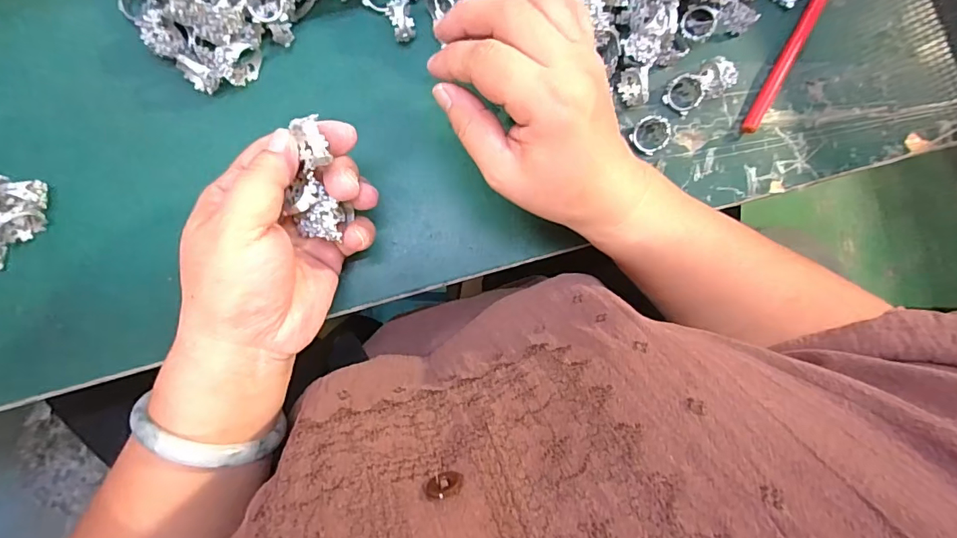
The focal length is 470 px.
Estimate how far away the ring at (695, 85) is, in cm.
30.0
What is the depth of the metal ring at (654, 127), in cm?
29.9
